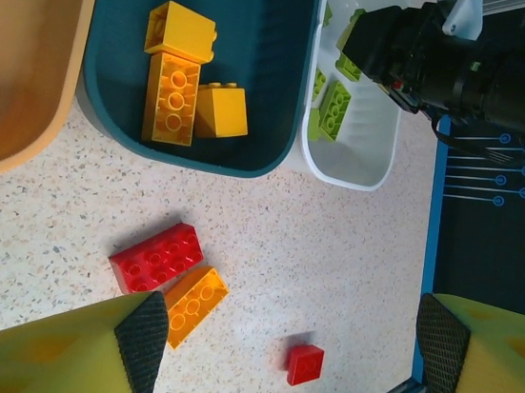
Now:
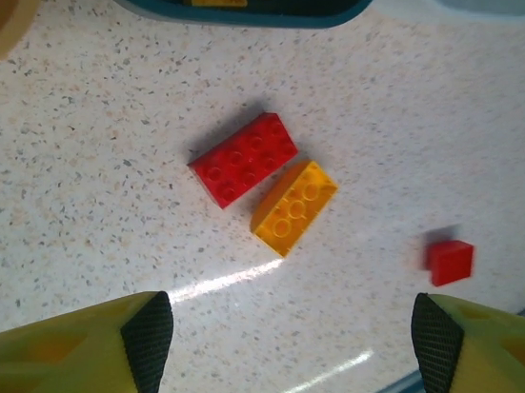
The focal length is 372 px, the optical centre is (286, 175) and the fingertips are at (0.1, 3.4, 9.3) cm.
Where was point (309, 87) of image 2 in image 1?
[219, 207]
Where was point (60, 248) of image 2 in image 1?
out of view
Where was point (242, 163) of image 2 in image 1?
[158, 263]
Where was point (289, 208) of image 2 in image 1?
[186, 305]
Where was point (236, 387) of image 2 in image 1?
out of view
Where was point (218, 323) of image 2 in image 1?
out of view
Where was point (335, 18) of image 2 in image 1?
[251, 173]
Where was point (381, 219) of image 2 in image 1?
[256, 321]
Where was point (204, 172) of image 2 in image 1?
[125, 267]
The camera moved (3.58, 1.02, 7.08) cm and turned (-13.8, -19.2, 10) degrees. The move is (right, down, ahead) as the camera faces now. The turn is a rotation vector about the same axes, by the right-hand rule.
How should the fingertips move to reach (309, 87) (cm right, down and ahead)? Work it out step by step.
Match in image 1: (219, 207)
Lens distortion: small
Corrected for the turn = (219, 207) rotated by (13.8, 19.2, -10) degrees = (343, 117)
Parallax in x = 343 - 309 = 34 px
Pixels from centre = 343 - 286 = 57 px
Depth = (focal length * move right - pixels from centre * move ahead) / parallax = (372 * 3.58 - 57 * 7.08) / 34 = (1331.76 - 403.56) / 34 = 928.2 / 34 = 27.3 cm
Right of the camera = (x - centre x) * depth / focal length = (309 - 286) * 27.3 / 372 = 1.7 cm
Down from the camera = (y - centre y) * depth / focal length = (87 - 175) * 27.3 / 372 = -6.5 cm
Offset = (right, down, depth) - fingertips = (1.7, -6.5, 27.3) - (0.1, 3.4, 9.3) = (1.6, -9.9, 18.0) cm
Between the fingers? no
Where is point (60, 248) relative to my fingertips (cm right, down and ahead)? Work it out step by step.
Match in image 1: out of view, so can't triangulate
Estimated depth ≈ 21.0 cm
Right of the camera ≈ -12.9 cm
Down from the camera ≈ 4.2 cm
Offset = (right, down, depth) - fingertips = (-12.9, 4.2, 21.0) - (0.1, 3.4, 9.3) = (-13.0, 0.8, 11.7) cm
Between the fingers? no
